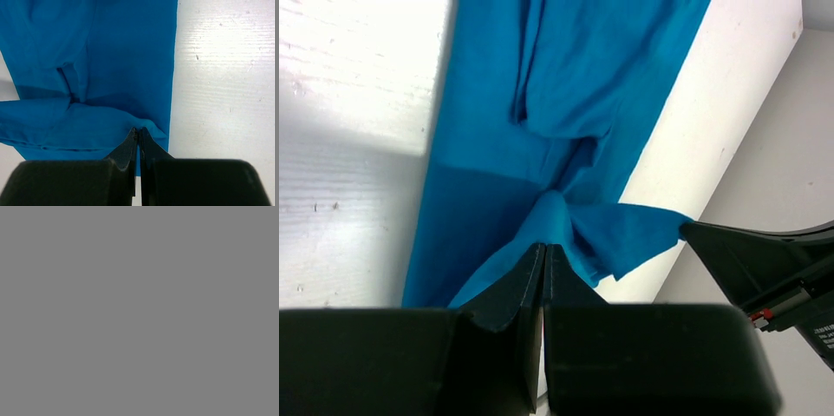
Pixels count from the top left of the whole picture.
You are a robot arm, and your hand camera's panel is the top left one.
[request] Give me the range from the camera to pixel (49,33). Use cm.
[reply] 20.3
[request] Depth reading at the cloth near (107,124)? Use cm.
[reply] 19.5
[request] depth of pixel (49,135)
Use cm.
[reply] 21.7
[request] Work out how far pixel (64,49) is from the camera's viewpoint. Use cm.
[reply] 20.7
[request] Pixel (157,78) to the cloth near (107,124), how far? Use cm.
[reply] 8.4
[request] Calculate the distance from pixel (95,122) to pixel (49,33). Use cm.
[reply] 12.1
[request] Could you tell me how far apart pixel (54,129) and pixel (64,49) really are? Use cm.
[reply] 10.1
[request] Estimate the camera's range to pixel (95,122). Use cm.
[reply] 20.1
